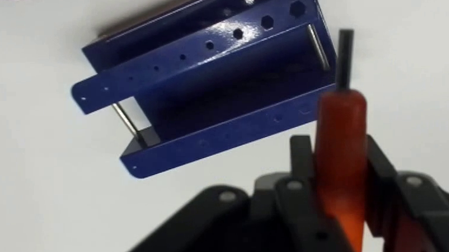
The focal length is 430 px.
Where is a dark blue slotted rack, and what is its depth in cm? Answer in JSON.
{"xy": [219, 80], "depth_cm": 38.4}
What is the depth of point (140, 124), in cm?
42.6
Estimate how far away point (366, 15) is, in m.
0.363
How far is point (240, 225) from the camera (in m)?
0.116
